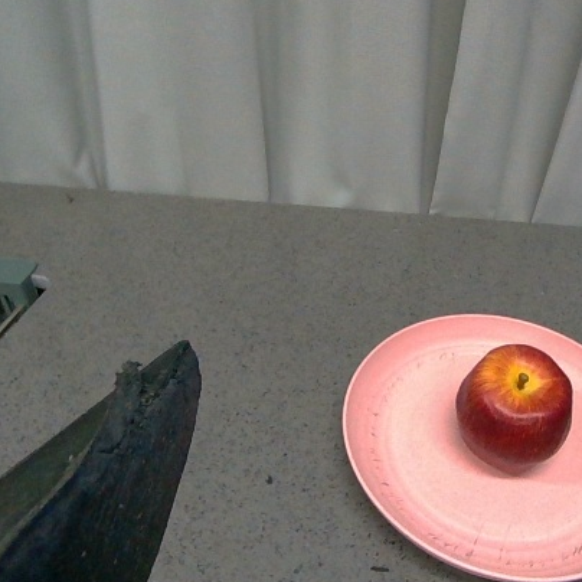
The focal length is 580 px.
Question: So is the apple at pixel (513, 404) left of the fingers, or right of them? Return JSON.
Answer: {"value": "right"}

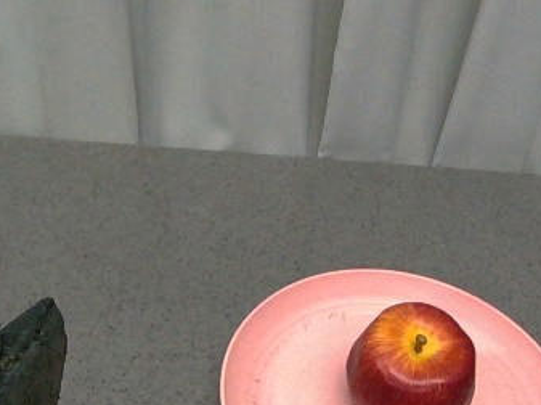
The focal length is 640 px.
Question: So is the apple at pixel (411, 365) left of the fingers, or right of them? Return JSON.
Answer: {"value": "right"}

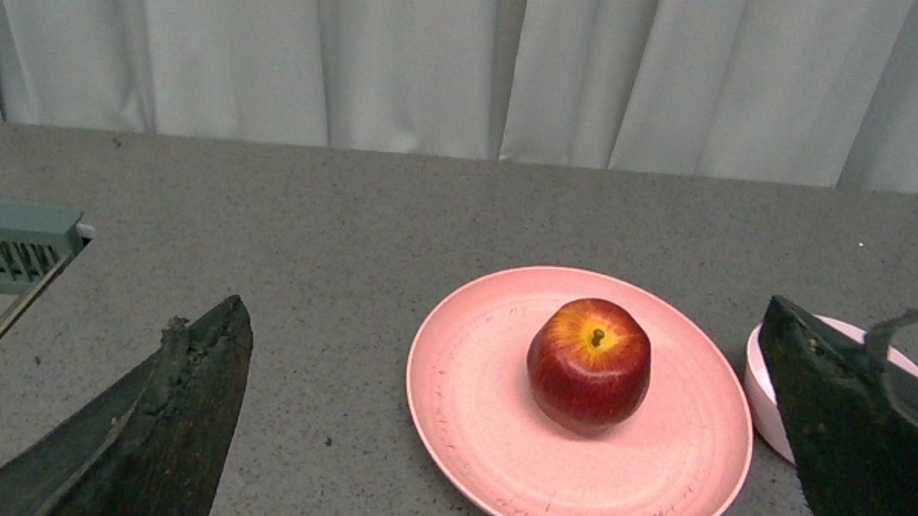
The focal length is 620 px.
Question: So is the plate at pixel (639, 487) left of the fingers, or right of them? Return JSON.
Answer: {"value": "right"}

